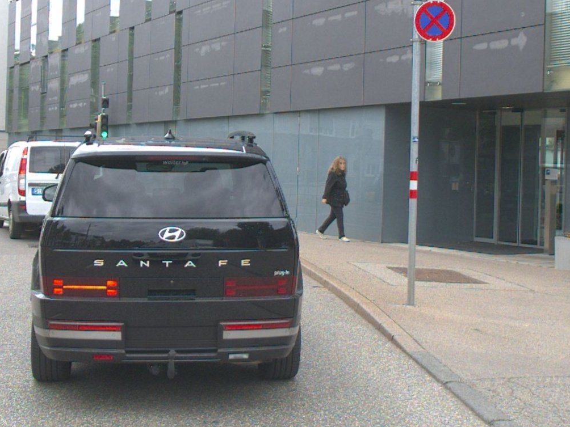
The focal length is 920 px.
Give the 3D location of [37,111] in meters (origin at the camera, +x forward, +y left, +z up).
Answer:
(41.73, 11.51, 4.48)

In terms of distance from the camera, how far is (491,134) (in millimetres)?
20664

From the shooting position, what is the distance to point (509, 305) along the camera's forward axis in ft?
33.1

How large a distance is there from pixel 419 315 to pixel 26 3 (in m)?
38.6

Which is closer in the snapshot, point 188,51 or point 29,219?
point 29,219

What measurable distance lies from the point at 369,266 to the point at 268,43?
37.6 feet

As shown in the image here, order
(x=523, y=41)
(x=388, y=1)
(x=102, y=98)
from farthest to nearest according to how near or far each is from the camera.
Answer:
(x=102, y=98) → (x=388, y=1) → (x=523, y=41)

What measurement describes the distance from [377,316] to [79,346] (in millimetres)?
4254

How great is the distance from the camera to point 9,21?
52314 mm

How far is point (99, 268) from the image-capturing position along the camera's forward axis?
5.41 meters

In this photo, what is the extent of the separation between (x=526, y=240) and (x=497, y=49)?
5.21 meters

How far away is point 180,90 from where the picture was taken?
2837 centimetres

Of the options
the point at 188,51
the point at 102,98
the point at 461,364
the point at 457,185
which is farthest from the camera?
the point at 102,98

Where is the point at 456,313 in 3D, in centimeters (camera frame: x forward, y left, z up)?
(931, -168, -94)

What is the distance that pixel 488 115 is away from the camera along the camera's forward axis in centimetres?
2069

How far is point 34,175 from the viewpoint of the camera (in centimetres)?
1708

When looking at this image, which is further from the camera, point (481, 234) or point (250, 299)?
point (481, 234)

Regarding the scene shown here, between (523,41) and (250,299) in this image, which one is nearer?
(250,299)

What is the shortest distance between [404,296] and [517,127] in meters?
11.7

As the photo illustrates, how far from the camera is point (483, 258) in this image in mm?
16246

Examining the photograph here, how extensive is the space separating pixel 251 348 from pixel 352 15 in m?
15.4

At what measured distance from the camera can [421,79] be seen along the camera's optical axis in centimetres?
1807

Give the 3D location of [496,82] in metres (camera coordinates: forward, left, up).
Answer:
(16.36, -3.70, 2.20)
